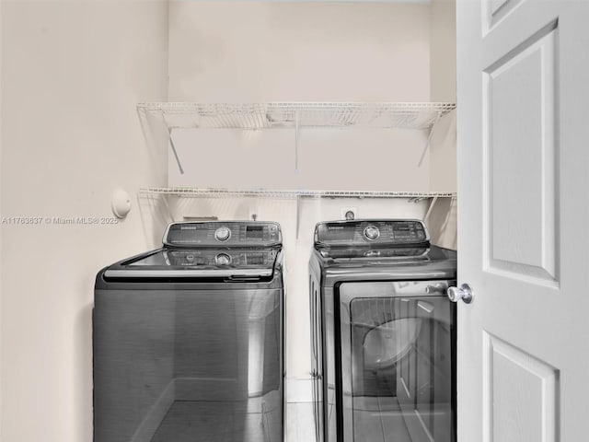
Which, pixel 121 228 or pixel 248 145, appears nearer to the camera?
pixel 121 228

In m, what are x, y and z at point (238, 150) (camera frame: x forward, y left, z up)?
(2.14, 0.37, 0.47)

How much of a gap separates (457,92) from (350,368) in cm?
109

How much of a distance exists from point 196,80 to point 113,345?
1.70 m

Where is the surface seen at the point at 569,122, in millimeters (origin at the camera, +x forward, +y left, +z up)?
(709, -613, 219)

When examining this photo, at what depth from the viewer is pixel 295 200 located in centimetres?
212

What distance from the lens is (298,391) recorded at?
207 centimetres

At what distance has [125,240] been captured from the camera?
1.61m

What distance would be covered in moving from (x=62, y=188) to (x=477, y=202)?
1440 mm

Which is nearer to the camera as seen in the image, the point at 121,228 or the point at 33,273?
the point at 33,273

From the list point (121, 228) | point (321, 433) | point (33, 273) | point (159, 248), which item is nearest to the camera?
point (33, 273)

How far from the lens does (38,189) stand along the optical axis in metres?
1.05

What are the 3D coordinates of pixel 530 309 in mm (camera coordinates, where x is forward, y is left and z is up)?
(817, -607, -228)

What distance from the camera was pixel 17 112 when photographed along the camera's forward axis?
97 centimetres

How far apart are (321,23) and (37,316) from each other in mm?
2239

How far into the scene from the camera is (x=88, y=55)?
1294 millimetres

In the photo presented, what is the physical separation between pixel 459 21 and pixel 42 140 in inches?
59.6

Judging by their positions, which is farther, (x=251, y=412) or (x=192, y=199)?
(x=192, y=199)

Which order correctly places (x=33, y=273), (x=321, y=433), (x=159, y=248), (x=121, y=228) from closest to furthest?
(x=33, y=273) → (x=321, y=433) → (x=121, y=228) → (x=159, y=248)

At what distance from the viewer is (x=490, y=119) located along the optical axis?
0.98 meters

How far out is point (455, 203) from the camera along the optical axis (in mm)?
1888

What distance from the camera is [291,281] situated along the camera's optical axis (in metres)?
2.12

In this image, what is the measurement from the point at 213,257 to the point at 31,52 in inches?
39.7
